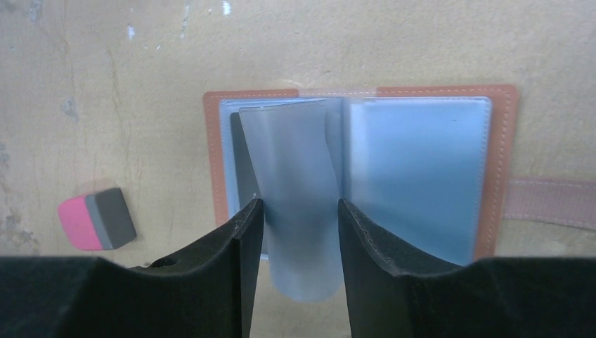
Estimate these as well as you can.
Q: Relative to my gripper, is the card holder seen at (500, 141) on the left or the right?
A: Right.
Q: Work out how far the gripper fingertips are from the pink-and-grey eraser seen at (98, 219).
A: 159 mm.
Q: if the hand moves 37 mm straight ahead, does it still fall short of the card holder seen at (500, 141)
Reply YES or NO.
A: NO.
